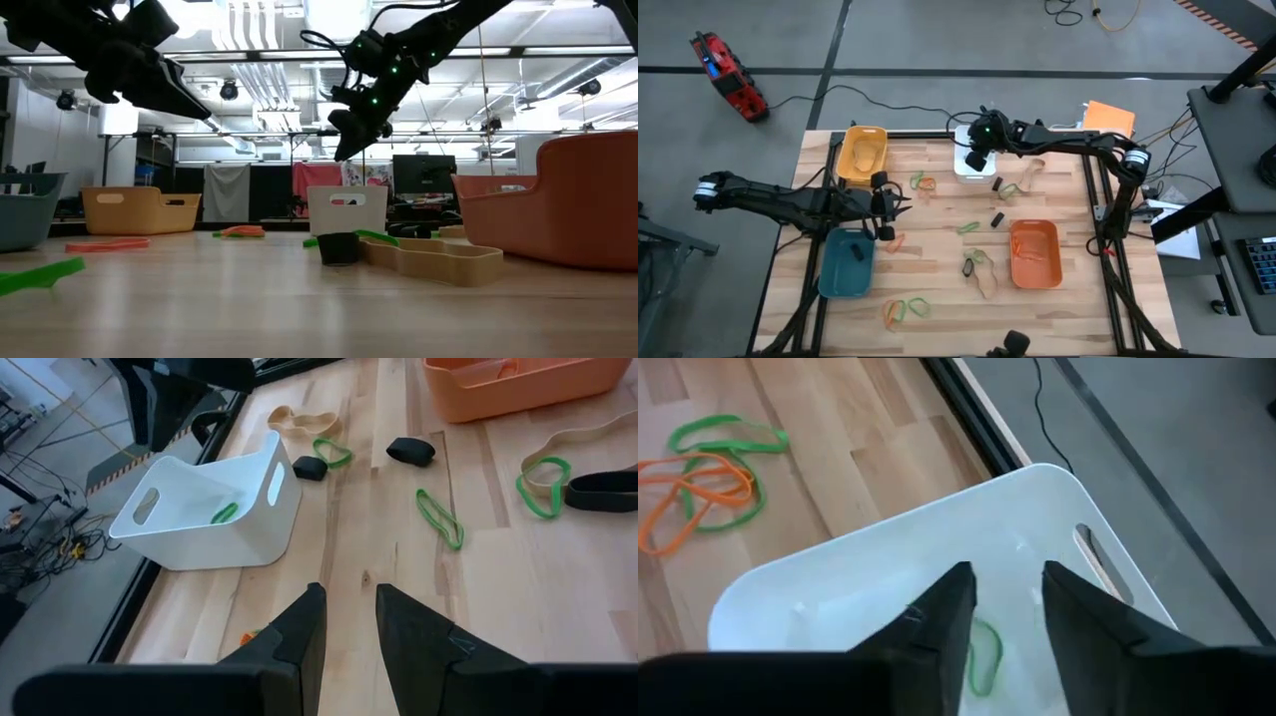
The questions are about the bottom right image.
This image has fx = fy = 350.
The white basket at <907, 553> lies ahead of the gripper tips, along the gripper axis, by 99 mm.
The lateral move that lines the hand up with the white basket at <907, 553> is 56 mm to the left.
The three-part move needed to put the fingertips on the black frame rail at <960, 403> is 29 mm to the left, 44 mm up and 218 mm forward.
